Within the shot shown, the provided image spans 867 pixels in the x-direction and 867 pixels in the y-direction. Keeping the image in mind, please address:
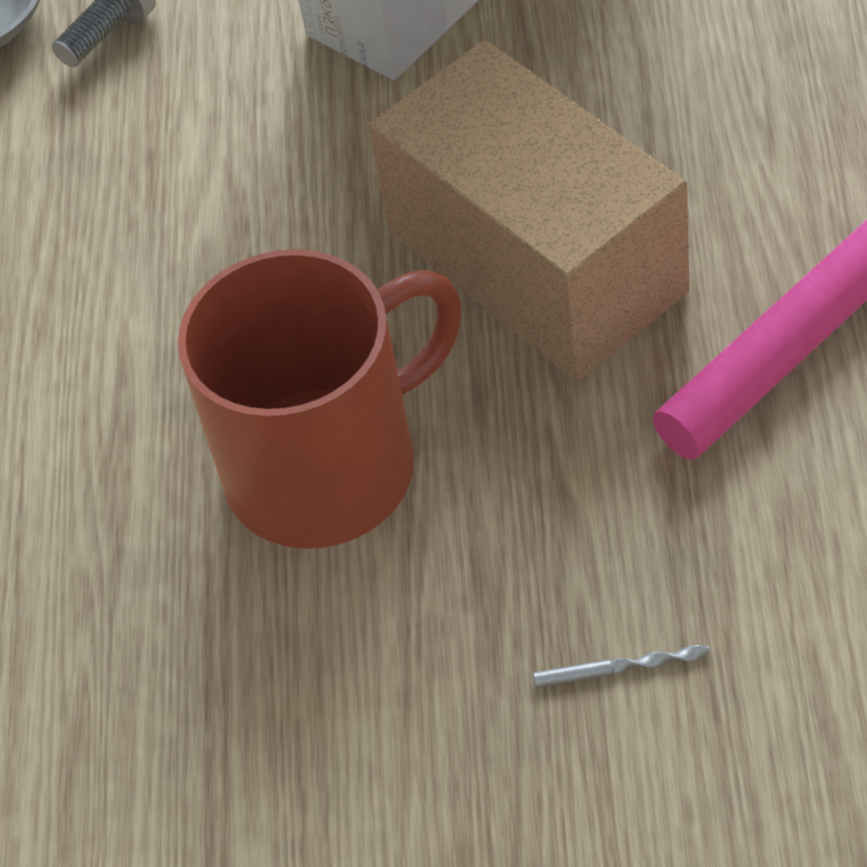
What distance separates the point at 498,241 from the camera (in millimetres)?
908

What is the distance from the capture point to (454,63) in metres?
0.951

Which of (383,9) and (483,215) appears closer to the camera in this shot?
(483,215)

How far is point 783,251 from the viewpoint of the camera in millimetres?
964

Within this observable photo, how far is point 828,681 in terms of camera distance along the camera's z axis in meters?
0.841

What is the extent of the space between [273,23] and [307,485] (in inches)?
12.14

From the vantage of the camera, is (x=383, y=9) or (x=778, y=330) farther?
(x=383, y=9)

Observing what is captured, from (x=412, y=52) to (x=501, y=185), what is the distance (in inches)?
6.51

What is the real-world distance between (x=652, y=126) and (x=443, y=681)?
0.298 meters

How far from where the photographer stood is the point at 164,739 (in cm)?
85.8

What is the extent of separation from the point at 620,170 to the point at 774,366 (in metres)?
0.101

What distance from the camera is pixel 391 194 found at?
96.5cm

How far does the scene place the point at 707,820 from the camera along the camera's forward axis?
32.04 inches

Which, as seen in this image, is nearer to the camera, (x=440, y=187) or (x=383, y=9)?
(x=440, y=187)

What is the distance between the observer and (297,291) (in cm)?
89.0

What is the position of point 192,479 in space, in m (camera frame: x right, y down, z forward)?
(-0.100, 0.019, 0.928)

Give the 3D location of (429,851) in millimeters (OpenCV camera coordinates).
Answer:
(-1, 154, 819)

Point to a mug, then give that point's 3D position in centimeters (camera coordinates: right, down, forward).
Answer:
(297, 357), at (-5.6, -3.1, 92.4)
